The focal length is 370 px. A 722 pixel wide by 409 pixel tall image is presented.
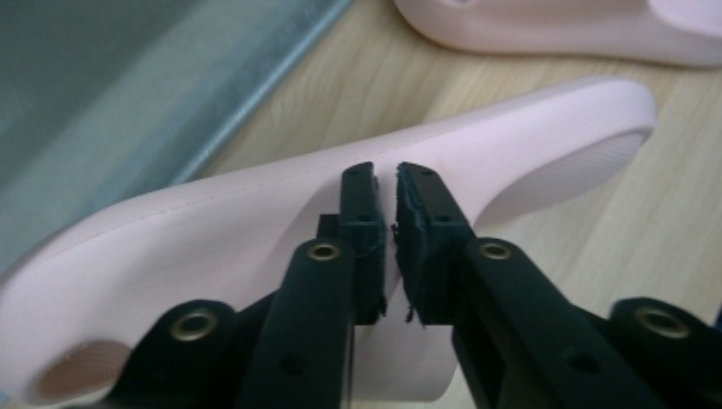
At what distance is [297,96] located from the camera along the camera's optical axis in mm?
227

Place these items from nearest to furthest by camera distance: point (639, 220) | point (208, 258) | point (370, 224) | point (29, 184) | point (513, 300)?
point (513, 300), point (370, 224), point (208, 258), point (29, 184), point (639, 220)

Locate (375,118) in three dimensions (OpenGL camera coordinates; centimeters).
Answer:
(0.9, 5.3, -22.7)

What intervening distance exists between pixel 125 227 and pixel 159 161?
10.6cm

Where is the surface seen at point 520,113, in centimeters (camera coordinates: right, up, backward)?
(6.6, 3.8, -15.2)

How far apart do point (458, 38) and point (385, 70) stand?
0.049 metres

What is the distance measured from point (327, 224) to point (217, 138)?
144mm

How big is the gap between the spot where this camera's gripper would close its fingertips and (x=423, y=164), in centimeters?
4.1

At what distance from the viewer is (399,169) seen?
0.123 m

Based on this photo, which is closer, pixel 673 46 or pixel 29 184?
pixel 29 184

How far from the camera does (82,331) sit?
4.60 inches

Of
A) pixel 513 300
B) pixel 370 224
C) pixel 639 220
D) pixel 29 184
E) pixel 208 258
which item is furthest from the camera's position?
pixel 639 220

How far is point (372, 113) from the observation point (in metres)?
0.228

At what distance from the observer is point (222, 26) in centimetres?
23.4

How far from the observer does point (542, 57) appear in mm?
245

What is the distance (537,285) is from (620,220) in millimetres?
199

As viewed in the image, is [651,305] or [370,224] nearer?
[651,305]

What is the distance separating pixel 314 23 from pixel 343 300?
22.1 cm

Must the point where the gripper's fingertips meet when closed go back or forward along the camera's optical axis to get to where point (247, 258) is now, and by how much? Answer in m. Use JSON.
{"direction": "forward", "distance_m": 0.032}

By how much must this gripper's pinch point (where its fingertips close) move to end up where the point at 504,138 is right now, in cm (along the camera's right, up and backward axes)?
(5.4, 2.2, -4.3)

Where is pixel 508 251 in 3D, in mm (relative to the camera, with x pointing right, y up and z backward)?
(31, -10, -79)

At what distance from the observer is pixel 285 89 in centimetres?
22.7

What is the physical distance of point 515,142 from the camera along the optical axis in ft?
0.499

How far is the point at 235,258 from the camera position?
5.44 inches

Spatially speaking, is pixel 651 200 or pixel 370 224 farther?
pixel 651 200

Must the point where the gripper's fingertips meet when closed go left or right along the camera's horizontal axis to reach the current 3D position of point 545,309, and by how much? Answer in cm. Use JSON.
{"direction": "right", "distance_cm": 2.6}

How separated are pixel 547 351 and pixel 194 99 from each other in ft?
0.743
